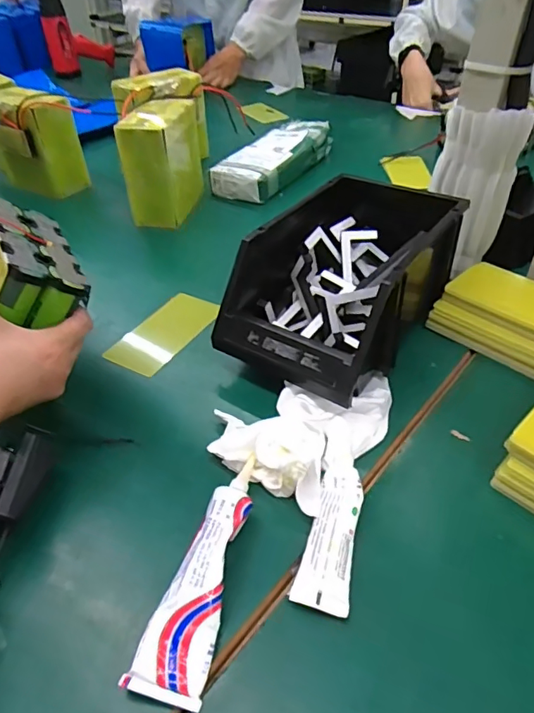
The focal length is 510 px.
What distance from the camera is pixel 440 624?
0.34 m

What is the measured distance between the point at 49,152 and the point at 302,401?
61.3cm

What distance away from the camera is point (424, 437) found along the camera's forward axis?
1.471ft

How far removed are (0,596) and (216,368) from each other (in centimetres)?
27.6

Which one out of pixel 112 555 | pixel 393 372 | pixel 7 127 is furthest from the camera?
pixel 7 127

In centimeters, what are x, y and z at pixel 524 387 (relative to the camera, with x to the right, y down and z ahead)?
(24.2, 2.9, 47.6)

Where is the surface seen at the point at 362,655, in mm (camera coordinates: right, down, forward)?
(60, 189, 320)

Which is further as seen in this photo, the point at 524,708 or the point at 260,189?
the point at 260,189

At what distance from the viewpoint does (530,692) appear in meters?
0.31

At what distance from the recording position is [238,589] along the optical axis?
1.177 feet

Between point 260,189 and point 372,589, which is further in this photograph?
point 260,189

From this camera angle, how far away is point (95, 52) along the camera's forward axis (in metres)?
1.46

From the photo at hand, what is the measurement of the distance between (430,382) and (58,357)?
0.34 meters

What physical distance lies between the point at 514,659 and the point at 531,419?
0.560 feet

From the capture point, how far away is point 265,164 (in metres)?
0.82

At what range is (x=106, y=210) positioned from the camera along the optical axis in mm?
822

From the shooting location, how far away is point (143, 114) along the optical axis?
27.56 inches

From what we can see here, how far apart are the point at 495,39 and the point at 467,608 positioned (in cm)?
47.1

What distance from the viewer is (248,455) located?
1.368ft

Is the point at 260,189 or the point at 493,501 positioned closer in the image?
the point at 493,501

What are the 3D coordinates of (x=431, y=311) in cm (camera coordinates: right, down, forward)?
(17.8, -4.9, 54.7)

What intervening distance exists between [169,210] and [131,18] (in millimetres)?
926

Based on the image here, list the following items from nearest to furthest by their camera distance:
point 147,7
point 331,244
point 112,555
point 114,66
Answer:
point 112,555 → point 331,244 → point 147,7 → point 114,66
